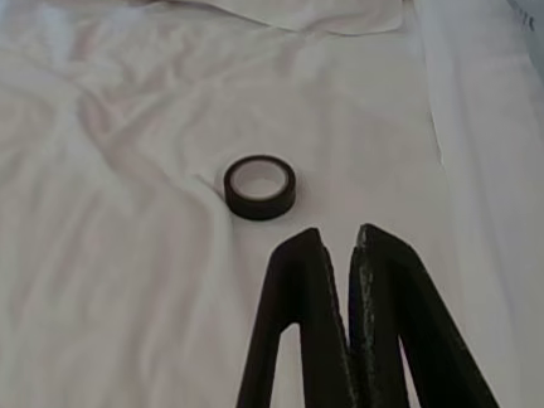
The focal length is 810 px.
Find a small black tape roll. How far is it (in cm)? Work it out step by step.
Pixel: (261, 188)
Endpoints: (223, 188), (296, 188)
Apparent span = 296 − 223 = 73 px
True span ≈ 5.5 cm
Distance from the camera = focal length × true span / apparent span = 810 × 5.5 / 73 = 61.0 cm
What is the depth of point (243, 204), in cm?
60.6
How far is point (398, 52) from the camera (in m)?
0.81
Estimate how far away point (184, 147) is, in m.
0.66
